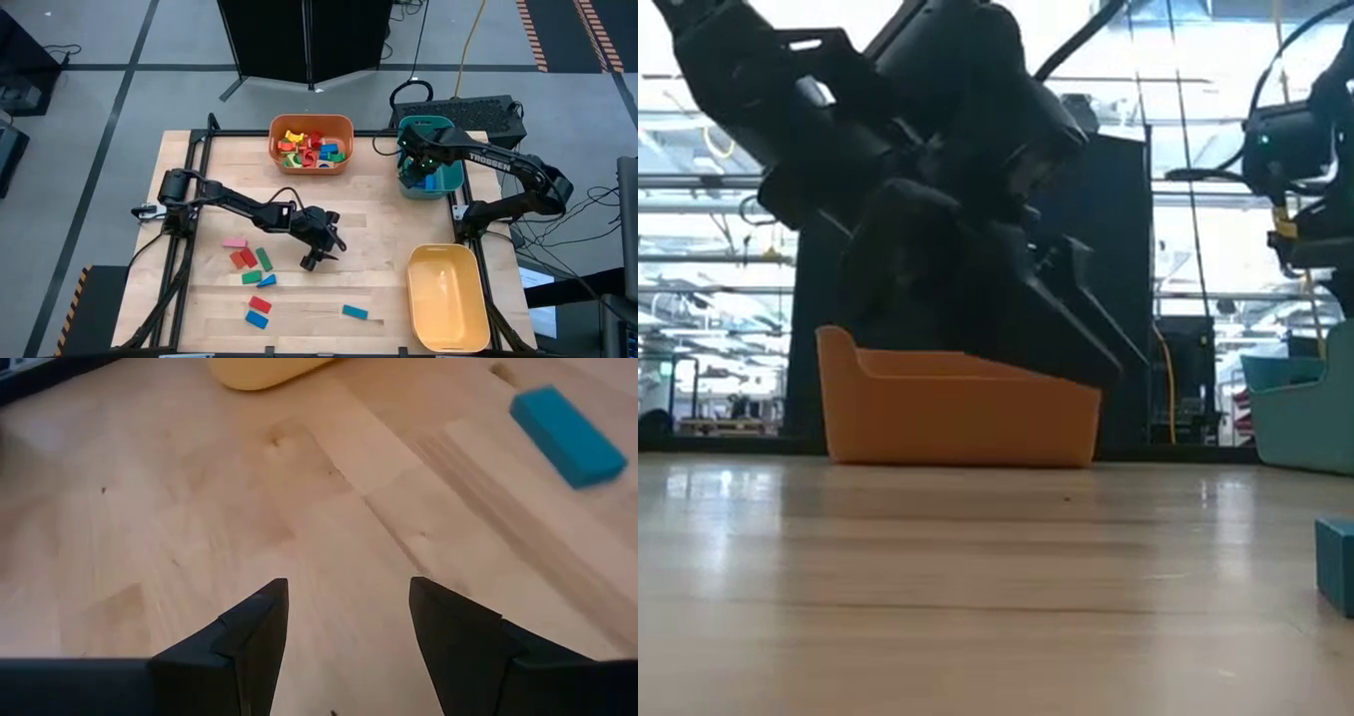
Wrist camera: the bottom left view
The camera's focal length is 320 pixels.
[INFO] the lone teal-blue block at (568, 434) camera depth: 18 cm
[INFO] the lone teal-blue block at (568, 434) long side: 7 cm
